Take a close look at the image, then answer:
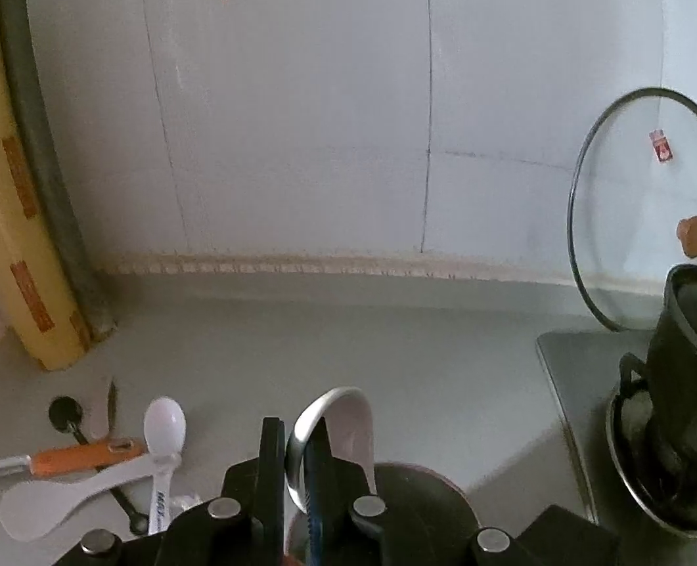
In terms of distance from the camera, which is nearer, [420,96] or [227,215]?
[420,96]

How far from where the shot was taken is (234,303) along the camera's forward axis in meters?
0.498

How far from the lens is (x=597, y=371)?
39.1 cm

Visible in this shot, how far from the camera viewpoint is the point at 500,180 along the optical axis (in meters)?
0.447

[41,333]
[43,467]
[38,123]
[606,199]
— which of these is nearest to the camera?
[43,467]

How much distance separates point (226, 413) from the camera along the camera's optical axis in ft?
1.138

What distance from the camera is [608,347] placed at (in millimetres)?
429

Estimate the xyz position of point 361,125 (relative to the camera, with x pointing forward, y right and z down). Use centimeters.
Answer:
(41.5, 1.8, -17.0)

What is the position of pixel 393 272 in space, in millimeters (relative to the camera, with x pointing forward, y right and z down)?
(483, 53, -13)

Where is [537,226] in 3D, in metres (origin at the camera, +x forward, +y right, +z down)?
(0.475, 0.242, -0.076)

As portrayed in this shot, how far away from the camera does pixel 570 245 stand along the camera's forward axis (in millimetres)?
455

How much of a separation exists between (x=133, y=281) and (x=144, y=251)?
0.043 meters

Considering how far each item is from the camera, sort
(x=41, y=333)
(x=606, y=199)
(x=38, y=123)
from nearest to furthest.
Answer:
1. (x=38, y=123)
2. (x=41, y=333)
3. (x=606, y=199)

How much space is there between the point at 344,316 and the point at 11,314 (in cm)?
38.4

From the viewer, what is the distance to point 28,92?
0.275 m

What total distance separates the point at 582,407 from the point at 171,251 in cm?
50.6

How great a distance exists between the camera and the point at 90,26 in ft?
1.065

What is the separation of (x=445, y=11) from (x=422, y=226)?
0.253m

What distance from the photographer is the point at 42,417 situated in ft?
1.031

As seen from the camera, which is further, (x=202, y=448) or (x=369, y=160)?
(x=369, y=160)

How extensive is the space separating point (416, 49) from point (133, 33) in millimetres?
304

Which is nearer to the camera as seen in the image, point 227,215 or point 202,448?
point 202,448

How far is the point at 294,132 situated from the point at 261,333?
228mm
